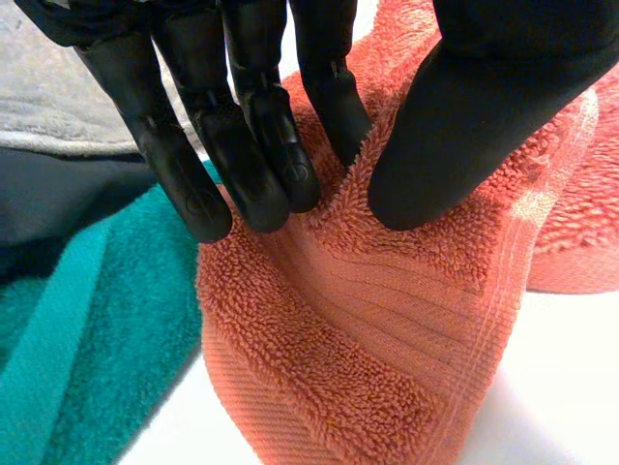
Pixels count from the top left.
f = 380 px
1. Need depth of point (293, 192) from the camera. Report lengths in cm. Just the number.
12.3
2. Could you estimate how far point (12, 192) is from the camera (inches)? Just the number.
6.4
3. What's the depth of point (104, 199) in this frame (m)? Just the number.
0.185
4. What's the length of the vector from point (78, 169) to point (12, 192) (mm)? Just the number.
28
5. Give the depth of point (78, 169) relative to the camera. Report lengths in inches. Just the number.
7.0
